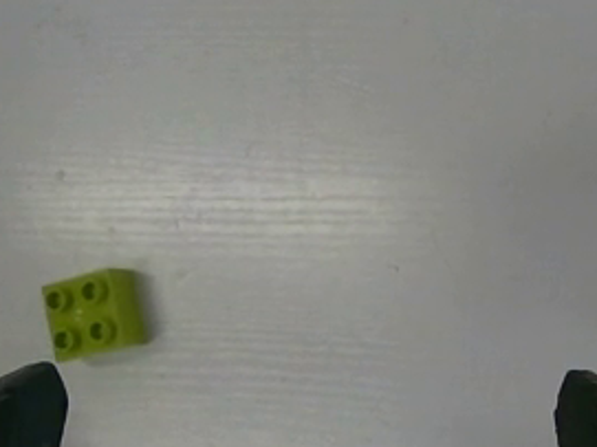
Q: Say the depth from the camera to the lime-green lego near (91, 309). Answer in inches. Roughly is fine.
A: 13 inches
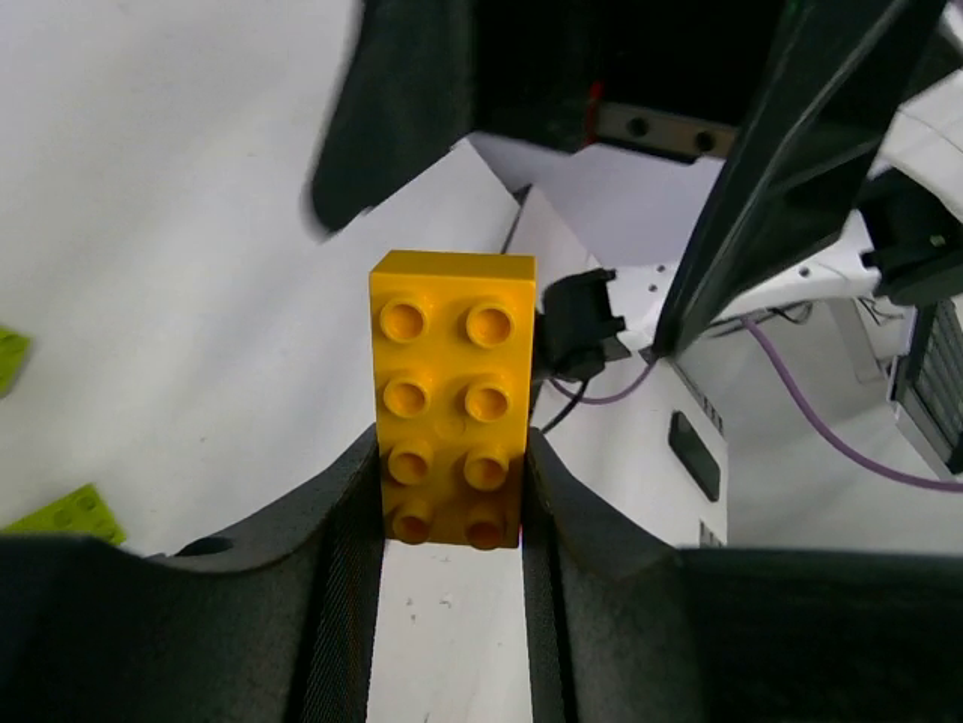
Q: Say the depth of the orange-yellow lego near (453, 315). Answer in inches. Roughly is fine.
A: 4 inches
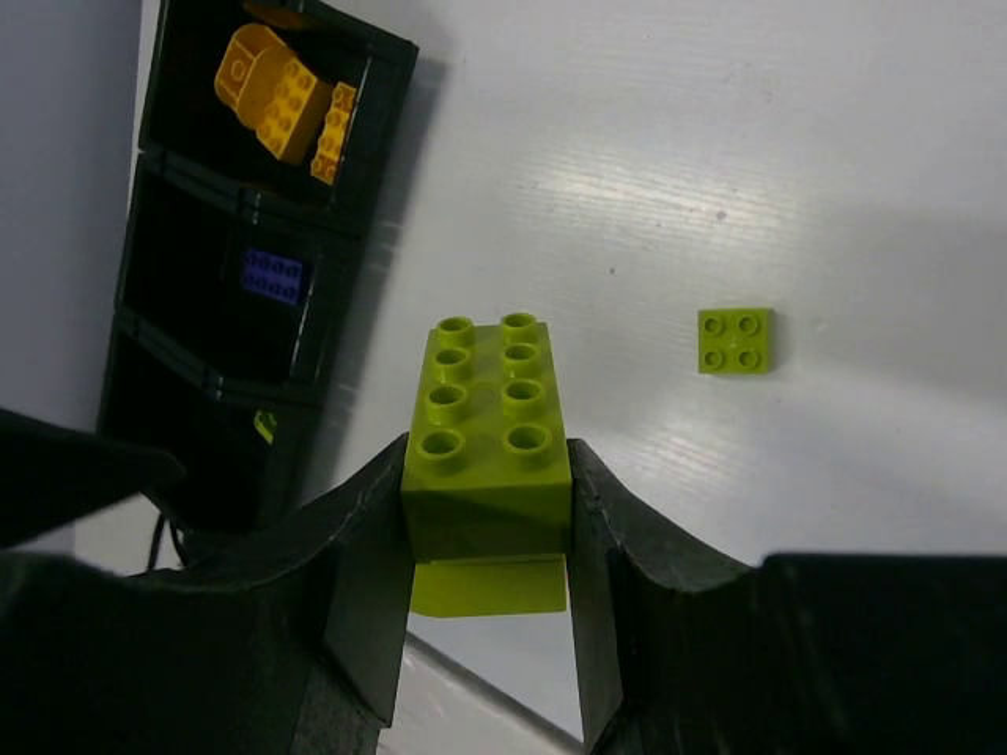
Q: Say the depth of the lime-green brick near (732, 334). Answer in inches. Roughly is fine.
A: 12 inches
